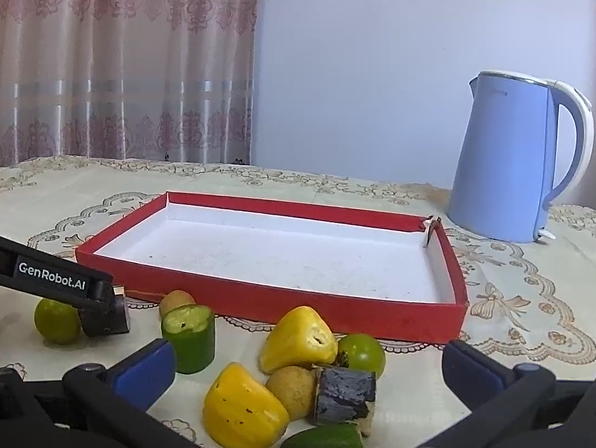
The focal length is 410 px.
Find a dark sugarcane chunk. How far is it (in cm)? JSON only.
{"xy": [346, 394], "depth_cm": 19.2}
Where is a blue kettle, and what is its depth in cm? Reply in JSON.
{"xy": [511, 160], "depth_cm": 49.0}
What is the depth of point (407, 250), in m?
0.435
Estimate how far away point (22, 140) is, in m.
0.869
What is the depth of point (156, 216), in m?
0.446
